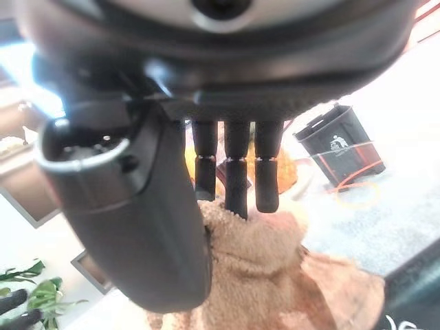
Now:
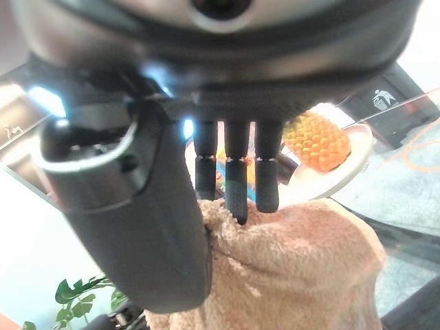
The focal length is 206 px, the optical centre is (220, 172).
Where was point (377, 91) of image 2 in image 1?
[335, 137]
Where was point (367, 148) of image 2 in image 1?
[308, 180]
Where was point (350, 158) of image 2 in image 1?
[294, 187]
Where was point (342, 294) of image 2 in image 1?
[210, 293]
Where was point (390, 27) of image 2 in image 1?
on the gripper
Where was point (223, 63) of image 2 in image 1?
on the gripper
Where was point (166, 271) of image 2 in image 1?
on the gripper
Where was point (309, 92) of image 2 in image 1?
on the gripper
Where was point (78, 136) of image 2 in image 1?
on the gripper
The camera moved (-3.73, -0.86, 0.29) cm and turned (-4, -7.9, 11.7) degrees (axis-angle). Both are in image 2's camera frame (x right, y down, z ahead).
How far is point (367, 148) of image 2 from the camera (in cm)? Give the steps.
Same point in image 1: (308, 180)
Lens distortion: small
Corrected for the turn = (308, 180) rotated by (4, 7.9, -11.7) degrees = (342, 143)
Disparity in x = 342 − 367 = -25 px
Pixels from centre = 342 − 220 = 122 px
Depth = (focal length × move right − pixels from centre × move ahead) / disparity = (206 × (-3.73) − 122 × 0.29) / (-25) = (-768.38 − 35.38) / (-25) = -803.76 / (-25) = 32.2 cm
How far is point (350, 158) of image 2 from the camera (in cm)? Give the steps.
Same point in image 1: (294, 187)
Lens distortion: small
Corrected for the turn = (294, 187) rotated by (4, 7.9, -11.7) degrees = (328, 154)
Disparity in x = 328 − 350 = -22 px
Pixels from centre = 328 − 220 = 108 px
Depth = (focal length × move right − pixels from centre × move ahead) / disparity = (206 × (-3.73) − 108 × 0.29) / (-22) = (-768.38 − 31.32) / (-22) = -799.7 / (-22) = 36.4 cm
